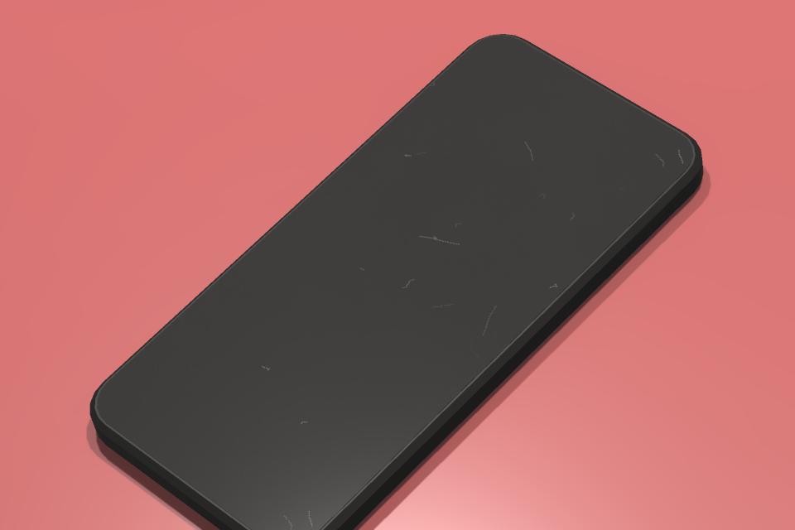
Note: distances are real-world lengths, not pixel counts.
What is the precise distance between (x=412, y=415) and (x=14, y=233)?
0.118 metres

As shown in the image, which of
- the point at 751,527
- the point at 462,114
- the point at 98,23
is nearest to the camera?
the point at 751,527

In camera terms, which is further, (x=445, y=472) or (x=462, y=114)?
(x=462, y=114)

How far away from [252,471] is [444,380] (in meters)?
0.047

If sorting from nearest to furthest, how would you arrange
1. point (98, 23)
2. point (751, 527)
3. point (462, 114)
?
point (751, 527) → point (462, 114) → point (98, 23)

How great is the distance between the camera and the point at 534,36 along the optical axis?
2.381 feet

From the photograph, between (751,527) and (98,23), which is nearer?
(751,527)

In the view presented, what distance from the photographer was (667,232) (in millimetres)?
683

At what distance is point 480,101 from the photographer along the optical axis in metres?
0.704

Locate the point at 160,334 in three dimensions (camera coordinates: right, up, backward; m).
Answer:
(-0.054, -0.016, -0.674)

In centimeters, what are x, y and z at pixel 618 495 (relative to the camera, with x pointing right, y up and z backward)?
(4.7, -5.0, -64.1)

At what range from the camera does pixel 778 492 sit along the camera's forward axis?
63.6 cm

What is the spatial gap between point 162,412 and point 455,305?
0.070m

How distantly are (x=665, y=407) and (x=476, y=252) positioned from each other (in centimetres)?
5.8

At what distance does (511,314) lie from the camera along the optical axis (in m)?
0.664

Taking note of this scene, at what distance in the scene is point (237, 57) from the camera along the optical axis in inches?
28.93

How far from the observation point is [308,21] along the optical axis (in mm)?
739

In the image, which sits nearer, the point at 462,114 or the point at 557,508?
the point at 557,508

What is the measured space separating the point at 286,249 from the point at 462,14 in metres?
0.086

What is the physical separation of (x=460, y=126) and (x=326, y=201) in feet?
0.121

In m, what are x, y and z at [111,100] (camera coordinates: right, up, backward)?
(-0.070, 0.040, -0.732)

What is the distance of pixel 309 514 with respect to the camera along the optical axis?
0.639 meters

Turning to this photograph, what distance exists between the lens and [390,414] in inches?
25.68
